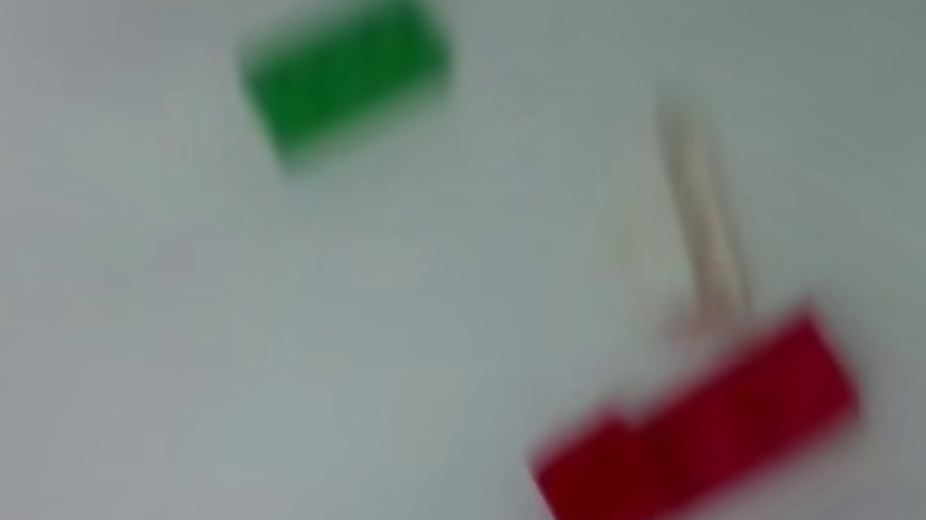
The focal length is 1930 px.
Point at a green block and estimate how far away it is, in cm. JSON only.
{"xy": [365, 59], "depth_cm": 31.7}
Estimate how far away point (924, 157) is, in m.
0.31
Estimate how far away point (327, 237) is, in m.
0.31
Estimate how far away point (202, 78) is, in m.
0.32
